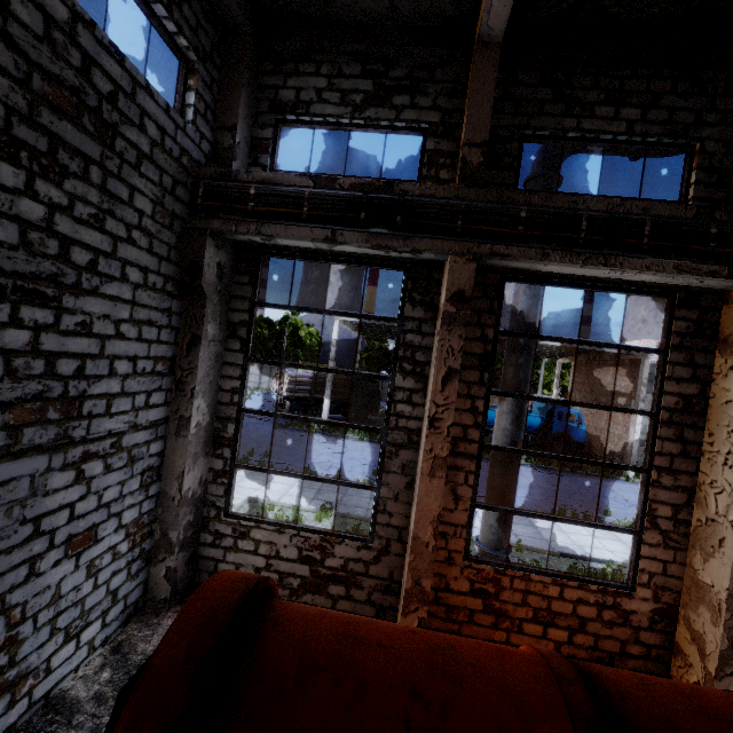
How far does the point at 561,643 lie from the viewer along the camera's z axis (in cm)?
634

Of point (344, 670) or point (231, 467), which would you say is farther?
point (231, 467)

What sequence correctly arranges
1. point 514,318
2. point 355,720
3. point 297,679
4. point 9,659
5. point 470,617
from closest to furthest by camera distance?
point 355,720
point 297,679
point 9,659
point 470,617
point 514,318

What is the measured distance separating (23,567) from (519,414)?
7724mm

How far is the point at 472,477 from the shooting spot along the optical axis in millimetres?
6500

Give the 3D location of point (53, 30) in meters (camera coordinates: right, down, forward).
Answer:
(-3.09, -3.31, 3.61)

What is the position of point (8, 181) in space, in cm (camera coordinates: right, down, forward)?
(-332, -172, 340)

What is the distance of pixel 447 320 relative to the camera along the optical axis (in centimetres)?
569

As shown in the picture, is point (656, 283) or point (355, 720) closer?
point (355, 720)

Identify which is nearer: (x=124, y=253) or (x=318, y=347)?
(x=124, y=253)

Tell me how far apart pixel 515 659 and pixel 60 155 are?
6.71 metres

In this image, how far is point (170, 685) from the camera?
270 centimetres

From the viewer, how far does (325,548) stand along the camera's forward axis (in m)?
6.78

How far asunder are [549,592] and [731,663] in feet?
7.88

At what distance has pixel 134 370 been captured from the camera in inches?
209

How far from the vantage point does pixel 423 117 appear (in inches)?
260

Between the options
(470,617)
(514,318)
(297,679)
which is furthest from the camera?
(514,318)

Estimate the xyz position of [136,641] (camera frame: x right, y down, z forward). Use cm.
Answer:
(-350, 420, 558)

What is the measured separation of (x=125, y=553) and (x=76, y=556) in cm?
101

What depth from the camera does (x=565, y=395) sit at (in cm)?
5100

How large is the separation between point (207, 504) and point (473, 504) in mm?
4973

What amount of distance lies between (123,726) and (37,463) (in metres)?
2.84

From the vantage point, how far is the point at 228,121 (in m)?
6.45
